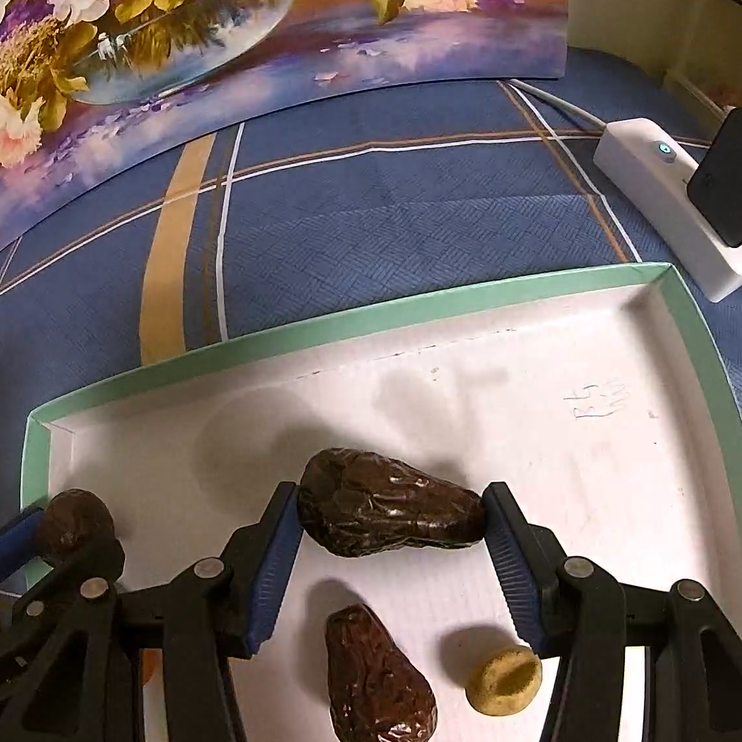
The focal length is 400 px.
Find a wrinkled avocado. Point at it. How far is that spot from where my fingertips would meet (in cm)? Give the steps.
Where the fingertips would meet: at (392, 498), depth: about 12.9 cm
Wrinkled avocado: at (388, 503), depth: about 10.2 cm
Forward = object depth - fingertip depth = 10.2 - 12.9 = -2.7 cm
Right of the fingertips: about -0.1 cm
Down from the fingertips: about -0.6 cm
Straight-line distance = sqrt(forward^2 + right^2 + down^2) = sqrt((-2.7)^2 + (-0.1)^2 + (-0.6)^2) = 2.8 cm
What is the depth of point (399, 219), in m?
0.17
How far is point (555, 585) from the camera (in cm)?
6.9
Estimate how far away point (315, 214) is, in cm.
17.9
